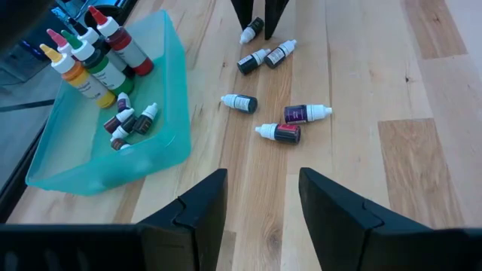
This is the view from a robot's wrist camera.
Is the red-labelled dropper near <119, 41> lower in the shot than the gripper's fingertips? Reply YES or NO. NO.
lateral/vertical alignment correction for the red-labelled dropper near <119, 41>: Move 19.8 centimetres to the left and 6.8 centimetres up.
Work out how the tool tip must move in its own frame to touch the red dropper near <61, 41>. In the gripper frame, the offset from the fingertips to the red dropper near <61, 41> is 27.8 centimetres to the left, 6.7 centimetres up and 28.5 centimetres forward.
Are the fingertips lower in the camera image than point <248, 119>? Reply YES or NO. YES.
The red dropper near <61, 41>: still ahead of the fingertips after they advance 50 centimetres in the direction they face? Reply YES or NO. NO
